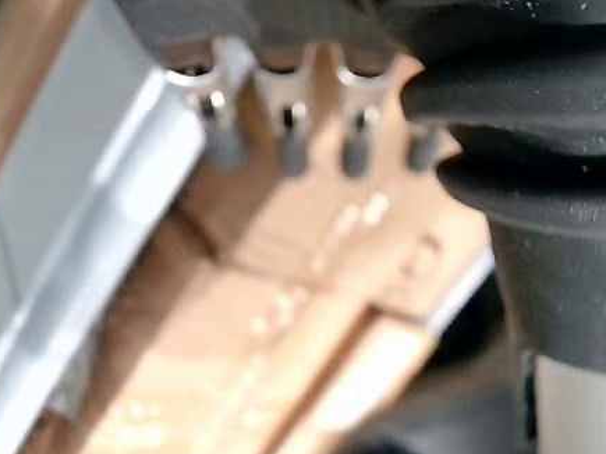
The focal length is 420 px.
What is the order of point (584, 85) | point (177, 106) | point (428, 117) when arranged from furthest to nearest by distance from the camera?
point (177, 106) → point (428, 117) → point (584, 85)

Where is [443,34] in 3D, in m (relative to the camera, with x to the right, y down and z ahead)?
(0.021, -0.029, 0.066)

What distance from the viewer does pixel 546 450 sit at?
0.300 feet

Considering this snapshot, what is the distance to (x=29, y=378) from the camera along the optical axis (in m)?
0.18

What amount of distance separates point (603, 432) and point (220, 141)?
13.8 centimetres

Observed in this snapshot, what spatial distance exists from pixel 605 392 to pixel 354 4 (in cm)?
8.3

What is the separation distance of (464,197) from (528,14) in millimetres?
28

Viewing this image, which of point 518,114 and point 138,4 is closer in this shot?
point 518,114

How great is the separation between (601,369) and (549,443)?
3.0 centimetres

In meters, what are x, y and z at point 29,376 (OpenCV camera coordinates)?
(-0.116, 0.064, 0.176)

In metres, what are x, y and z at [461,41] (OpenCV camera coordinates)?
(0.024, -0.028, 0.065)

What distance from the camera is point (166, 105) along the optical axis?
158 millimetres

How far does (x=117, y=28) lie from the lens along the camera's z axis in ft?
0.66

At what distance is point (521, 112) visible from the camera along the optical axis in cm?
5.7

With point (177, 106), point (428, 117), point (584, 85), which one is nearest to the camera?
point (584, 85)

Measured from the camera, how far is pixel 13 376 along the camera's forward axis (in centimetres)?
17.5

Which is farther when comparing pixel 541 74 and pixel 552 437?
pixel 552 437

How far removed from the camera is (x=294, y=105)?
0.485 ft

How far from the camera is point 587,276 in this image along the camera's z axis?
64 millimetres

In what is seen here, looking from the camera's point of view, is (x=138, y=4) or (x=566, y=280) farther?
(x=138, y=4)

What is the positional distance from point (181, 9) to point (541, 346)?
9.7cm

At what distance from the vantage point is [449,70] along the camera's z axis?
0.07 metres
